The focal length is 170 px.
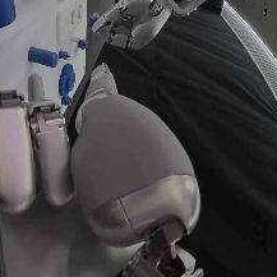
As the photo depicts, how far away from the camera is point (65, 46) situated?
28.6cm

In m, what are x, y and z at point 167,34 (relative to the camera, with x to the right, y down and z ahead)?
(0.348, -0.846, 1.690)

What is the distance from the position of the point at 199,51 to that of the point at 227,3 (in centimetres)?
179.8

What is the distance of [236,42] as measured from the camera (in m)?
2.14

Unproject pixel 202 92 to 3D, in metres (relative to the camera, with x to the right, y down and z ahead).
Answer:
(0.483, -0.247, 1.261)

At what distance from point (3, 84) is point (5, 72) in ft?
0.04

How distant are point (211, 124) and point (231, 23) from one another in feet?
7.22

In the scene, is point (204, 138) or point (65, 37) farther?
point (204, 138)

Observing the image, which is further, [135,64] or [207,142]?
[135,64]

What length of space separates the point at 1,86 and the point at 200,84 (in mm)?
1366

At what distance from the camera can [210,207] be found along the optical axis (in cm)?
80.0

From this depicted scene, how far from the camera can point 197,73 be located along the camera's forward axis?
1390 millimetres

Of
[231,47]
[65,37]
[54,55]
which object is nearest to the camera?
[54,55]

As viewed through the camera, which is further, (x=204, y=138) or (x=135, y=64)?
(x=135, y=64)

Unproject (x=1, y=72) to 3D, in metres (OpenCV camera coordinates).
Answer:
(-0.138, -0.050, 0.132)

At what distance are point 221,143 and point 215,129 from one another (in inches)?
3.47

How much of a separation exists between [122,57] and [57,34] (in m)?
1.07

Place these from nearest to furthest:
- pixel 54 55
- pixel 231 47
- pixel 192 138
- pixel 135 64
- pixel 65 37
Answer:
pixel 54 55, pixel 65 37, pixel 192 138, pixel 135 64, pixel 231 47

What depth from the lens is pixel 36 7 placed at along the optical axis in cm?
15.9

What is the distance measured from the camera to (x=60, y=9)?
8.74 inches

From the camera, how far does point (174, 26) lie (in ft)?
6.13

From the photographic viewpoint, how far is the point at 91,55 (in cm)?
51.7

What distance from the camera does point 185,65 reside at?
141.0cm
